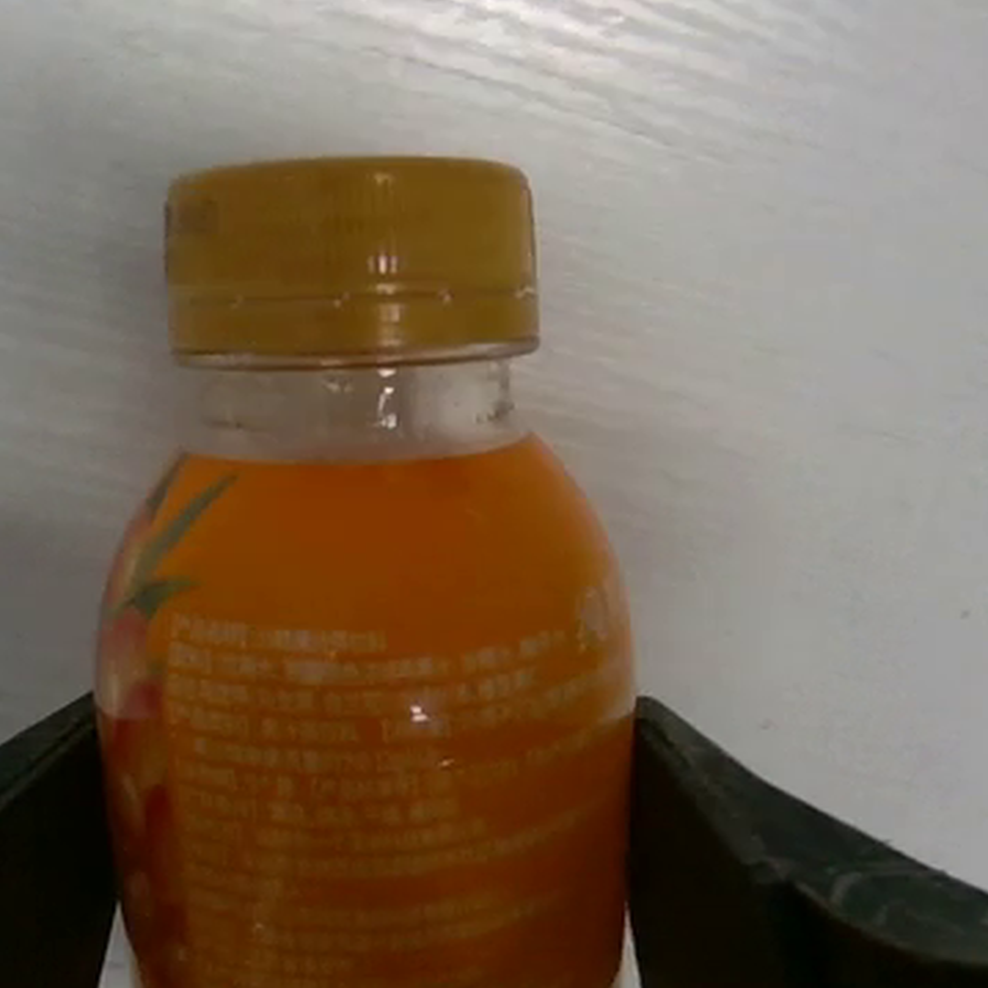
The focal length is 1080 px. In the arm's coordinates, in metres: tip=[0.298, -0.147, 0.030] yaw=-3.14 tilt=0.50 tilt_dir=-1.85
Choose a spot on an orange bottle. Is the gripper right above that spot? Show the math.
Orange bottle: pixel (364, 838)
Going straight down, the gripper lands at: (372, 718)
Gap right in the image ≈ -0.006 m
Gap up in the image ≈ 0.012 m (measured in the arm's xy plane; from this camera angle, the point appears below the landing spot)
Image right, in the arm's axes = (cos(yaw), sin(yaw)) = (cos(-3.14), sin(-3.14)) = (-1.000, -0.002)
Image up, in the arm's axes = (-sin(yaw), cos(yaw)) = (0.002, -1.000)
Move = gap right * image right + gap up * image up = -0.006 * (-1.000, -0.002) + 0.012 * (0.002, -1.000) = (0.006, -0.012) m
New position = tip + move = (0.298, -0.147) + (0.006, -0.012) = (0.304, -0.159) m
Length of the move = sqrt(0.006^2 + (-0.012)^2) = 0.013 m
Lined up (within 0.02 m)? 0.013 < 0.02, so yes
